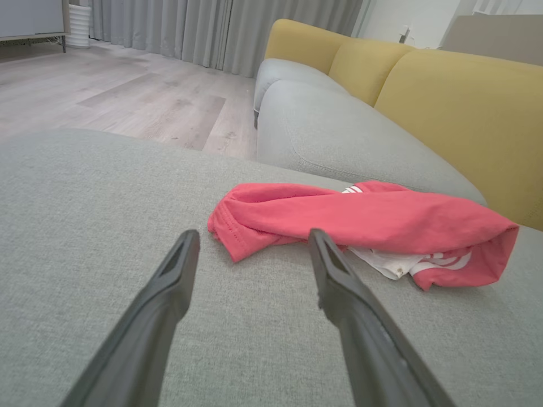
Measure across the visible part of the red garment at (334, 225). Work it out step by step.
Actual span: about 28.4 cm
Edge pixels: (216, 208), (510, 251)
Span in pixels = sqrt((510 - 216)^2 + (251 - 208)^2) = 297 px
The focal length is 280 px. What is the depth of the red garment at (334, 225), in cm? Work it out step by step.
Depth = focal length * actual span / span in pixels = 280 * 28.4 / 297 = 26.8 cm
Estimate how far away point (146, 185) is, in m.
0.310
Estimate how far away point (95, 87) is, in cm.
177.0
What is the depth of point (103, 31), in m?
3.244
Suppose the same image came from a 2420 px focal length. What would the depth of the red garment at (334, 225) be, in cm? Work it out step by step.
Depth = focal length * actual span / span in pixels = 2420 * 28.4 / 297 = 231.4 cm
